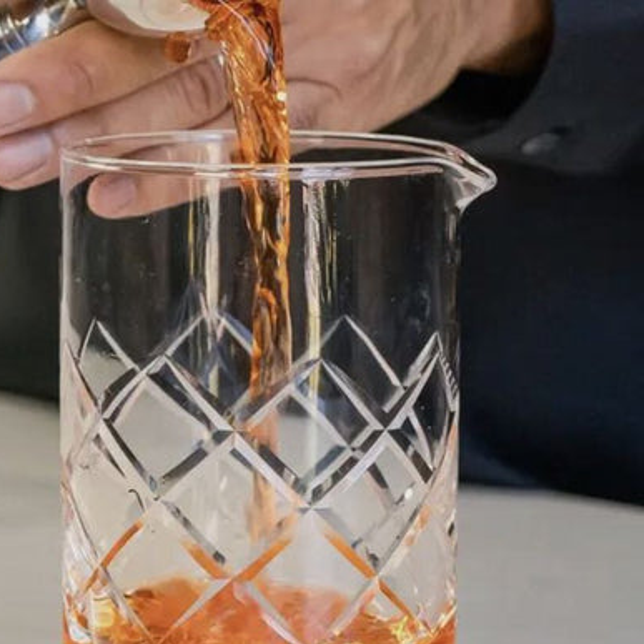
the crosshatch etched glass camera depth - 745 millimetres
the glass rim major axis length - 103 millimetres
